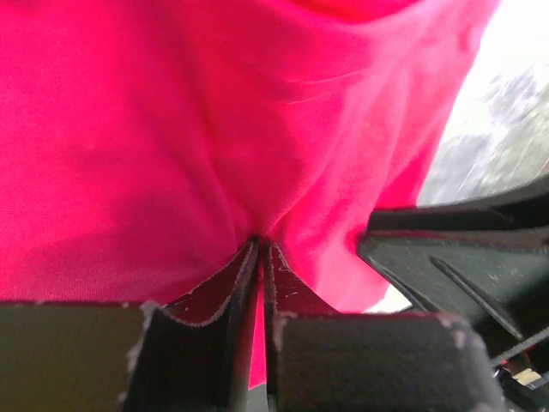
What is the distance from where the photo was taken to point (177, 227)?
0.130m

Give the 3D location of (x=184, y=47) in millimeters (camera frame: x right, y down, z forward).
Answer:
(-28, -51, 105)

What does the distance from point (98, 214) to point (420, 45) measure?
154 millimetres

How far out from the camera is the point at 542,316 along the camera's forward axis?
14.7cm

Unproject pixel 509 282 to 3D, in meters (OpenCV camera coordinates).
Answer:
(0.107, 0.034, 0.151)

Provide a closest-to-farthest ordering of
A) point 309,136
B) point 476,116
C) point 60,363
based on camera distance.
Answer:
1. point 60,363
2. point 309,136
3. point 476,116

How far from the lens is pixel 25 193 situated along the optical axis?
10.1 cm

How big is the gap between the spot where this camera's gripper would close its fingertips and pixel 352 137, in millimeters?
66

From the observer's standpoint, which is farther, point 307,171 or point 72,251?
point 307,171

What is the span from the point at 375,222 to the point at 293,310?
122mm

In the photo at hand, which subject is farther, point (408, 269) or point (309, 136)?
point (408, 269)

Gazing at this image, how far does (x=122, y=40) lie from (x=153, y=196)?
2.01 inches

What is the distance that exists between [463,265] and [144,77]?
0.507 feet

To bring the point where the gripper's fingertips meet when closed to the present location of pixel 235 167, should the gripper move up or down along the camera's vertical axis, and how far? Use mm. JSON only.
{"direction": "up", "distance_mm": 33}

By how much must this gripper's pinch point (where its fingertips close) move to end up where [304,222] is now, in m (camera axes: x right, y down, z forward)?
(0.021, -0.011, 0.008)

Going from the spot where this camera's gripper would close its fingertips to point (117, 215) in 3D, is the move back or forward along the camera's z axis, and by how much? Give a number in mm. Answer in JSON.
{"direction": "back", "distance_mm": 30}

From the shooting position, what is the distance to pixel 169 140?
0.117 m

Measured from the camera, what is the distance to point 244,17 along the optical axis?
0.345 feet

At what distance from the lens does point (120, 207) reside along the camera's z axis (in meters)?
0.118

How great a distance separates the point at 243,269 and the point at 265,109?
59 millimetres

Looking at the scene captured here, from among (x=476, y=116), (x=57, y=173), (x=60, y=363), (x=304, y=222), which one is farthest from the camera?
(x=476, y=116)

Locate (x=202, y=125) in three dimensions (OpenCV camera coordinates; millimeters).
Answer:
(-25, -30, 120)

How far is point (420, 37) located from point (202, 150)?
11.1 centimetres

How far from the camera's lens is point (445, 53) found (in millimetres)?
164

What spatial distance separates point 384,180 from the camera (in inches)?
7.12

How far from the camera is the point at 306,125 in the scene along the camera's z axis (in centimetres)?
13.1
